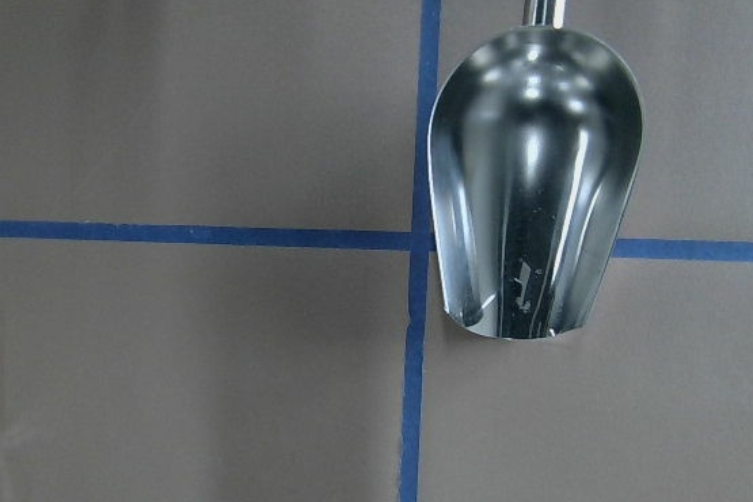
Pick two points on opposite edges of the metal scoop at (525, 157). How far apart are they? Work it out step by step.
Actual size: about 9.6 cm
Edge pixels: (428, 157), (638, 157)
Apparent size = 638 - 428 = 210 px
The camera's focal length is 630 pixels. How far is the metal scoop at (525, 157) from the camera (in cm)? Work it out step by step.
Depth = focal length * actual size / apparent size = 630 * 9.6 / 210 = 28.8 cm
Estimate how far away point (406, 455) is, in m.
0.338
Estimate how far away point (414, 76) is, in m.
0.337
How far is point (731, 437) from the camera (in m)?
0.319
